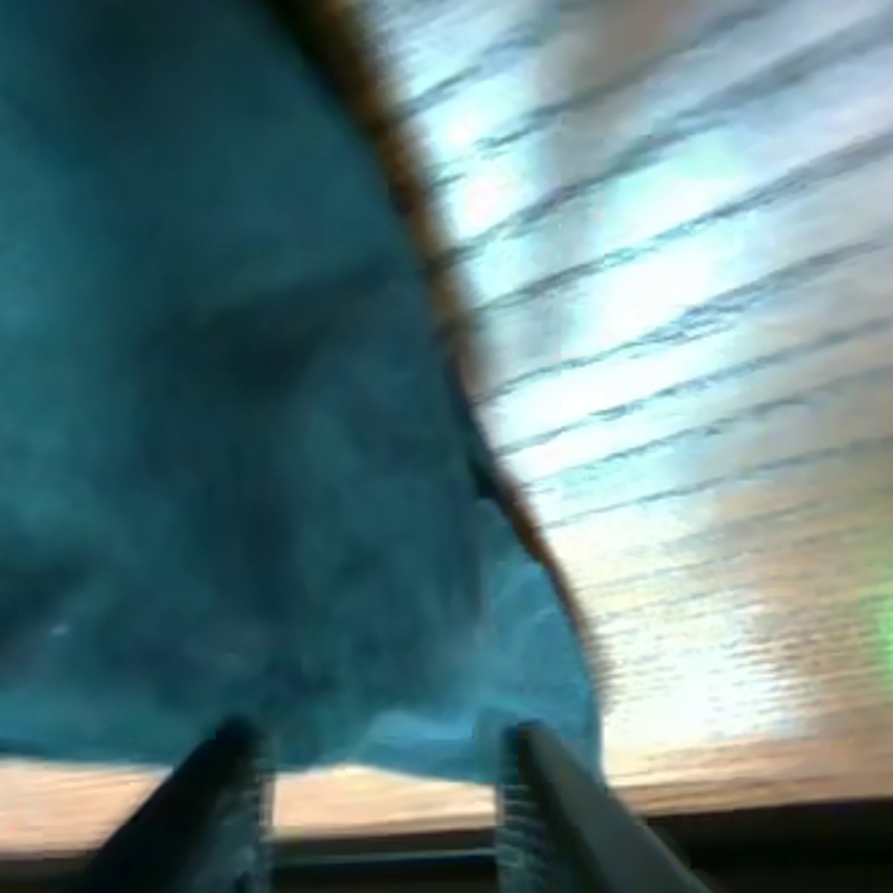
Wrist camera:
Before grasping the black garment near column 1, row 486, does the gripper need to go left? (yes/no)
Yes.
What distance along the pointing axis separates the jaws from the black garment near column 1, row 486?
2.7 cm.
